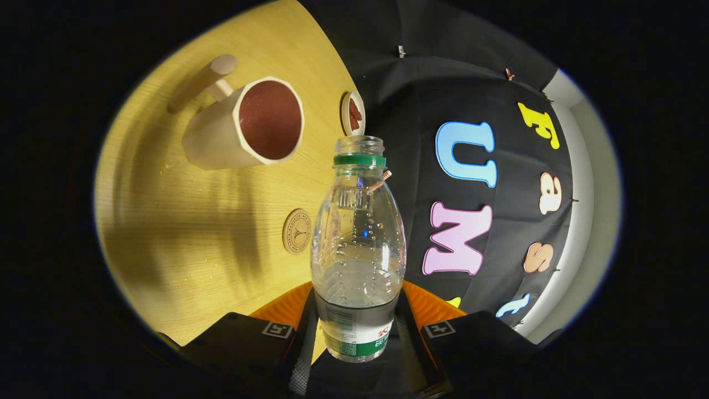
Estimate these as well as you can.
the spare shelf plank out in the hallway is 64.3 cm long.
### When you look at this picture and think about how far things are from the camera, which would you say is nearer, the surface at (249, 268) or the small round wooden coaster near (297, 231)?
surface at (249, 268)

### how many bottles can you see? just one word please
one

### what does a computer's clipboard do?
it temporarily holds stuff you've copied or cut so you can paste it somewhere else.

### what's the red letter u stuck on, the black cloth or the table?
the u is actually blue, and it's on the black cloth.

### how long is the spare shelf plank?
the spare shelf plank is 64.3 cm long.

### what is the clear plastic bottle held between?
the gripper's fingers

